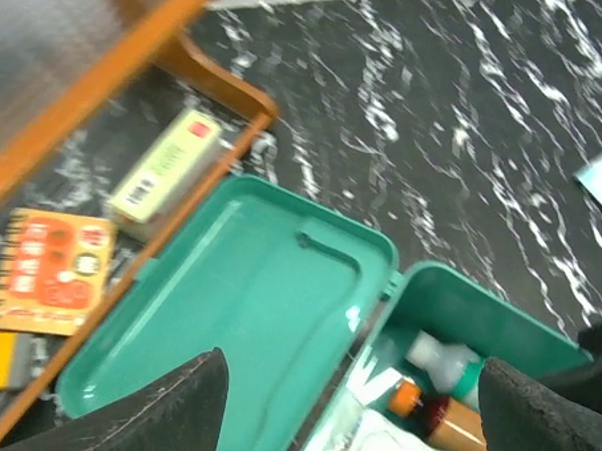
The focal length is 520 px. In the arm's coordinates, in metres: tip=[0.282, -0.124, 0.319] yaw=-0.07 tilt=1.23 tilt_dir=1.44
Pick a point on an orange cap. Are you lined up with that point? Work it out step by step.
Orange cap: at (405, 399)
Spot straight below the gripper: (296, 430)
Gap right in the image ≈ 0.093 m
Gap up in the image ≈ 0.035 m
Image right, in the arm's axes = (cos(yaw), sin(yaw)) = (cos(-0.07), sin(-0.07)) = (0.998, -0.070)
Image up, in the arm's axes = (-sin(yaw), cos(yaw)) = (0.070, 0.998)
Move = gap right × image right + gap up × image up = 0.093 × (0.998, -0.070) + 0.035 × (0.070, 0.998) = (0.095, 0.028) m
New position = tip + move = (0.282, -0.124) + (0.095, 0.028) = (0.377, -0.096) m
Distance to move = √(0.095² + 0.028²) = 0.099 m
Lined up (within 0.02 m)? 0.099 ≥ 0.02, so no
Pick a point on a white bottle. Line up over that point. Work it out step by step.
White bottle: at (452, 366)
Spot straight below the gripper: (296, 430)
Gap right in the image ≈ 0.131 m
Gap up in the image ≈ 0.062 m
Image right, in the arm's axes = (cos(yaw), sin(yaw)) = (cos(-0.07), sin(-0.07)) = (0.998, -0.070)
Image up, in the arm's axes = (-sin(yaw), cos(yaw)) = (0.070, 0.998)
Move = gap right × image right + gap up × image up = 0.131 × (0.998, -0.070) + 0.062 × (0.070, 0.998) = (0.135, 0.053) m
New position = tip + move = (0.282, -0.124) + (0.135, 0.053) = (0.417, -0.071) m
Distance to move = √(0.135² + 0.053²) = 0.145 m
Lined up before moving (within 0.02 m)? 0.145 ≥ 0.02, so no
